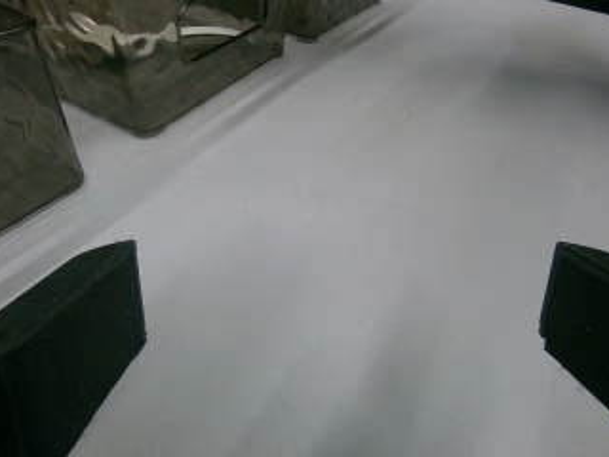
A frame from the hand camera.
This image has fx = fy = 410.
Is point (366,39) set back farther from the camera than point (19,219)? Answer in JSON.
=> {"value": true}
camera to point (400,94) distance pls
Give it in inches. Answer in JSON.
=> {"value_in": 11.8}
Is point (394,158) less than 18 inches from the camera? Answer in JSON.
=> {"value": true}
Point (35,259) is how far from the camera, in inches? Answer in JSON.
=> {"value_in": 6.8}
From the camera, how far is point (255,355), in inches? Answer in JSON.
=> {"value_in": 6.1}
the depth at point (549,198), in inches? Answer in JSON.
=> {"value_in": 9.2}
